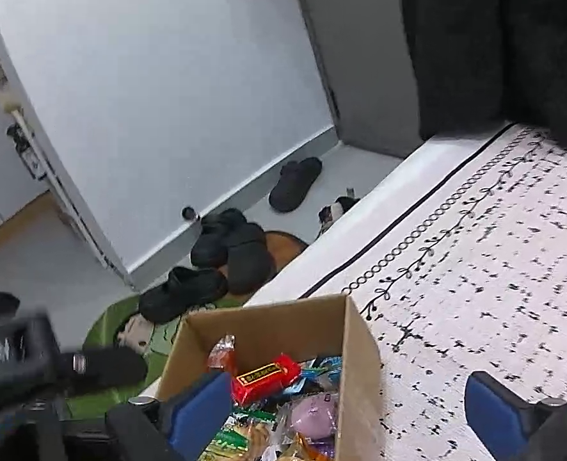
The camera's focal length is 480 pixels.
Input: Of the point at (559, 62) and the point at (305, 236), which sits deeper in the scene?
Output: the point at (305, 236)
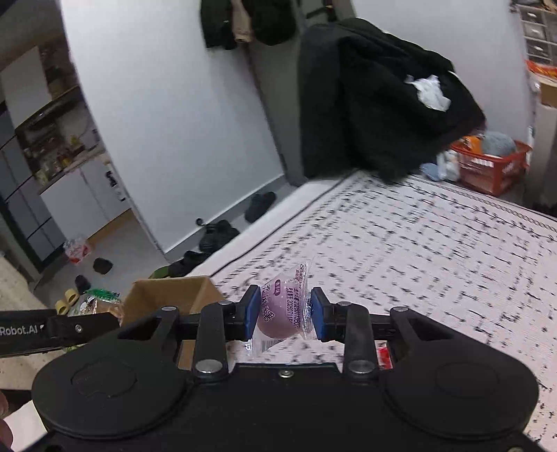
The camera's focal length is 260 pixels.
Input: Of the point at (141, 61) and the point at (504, 240), which sits deeper in the scene?
Output: the point at (141, 61)
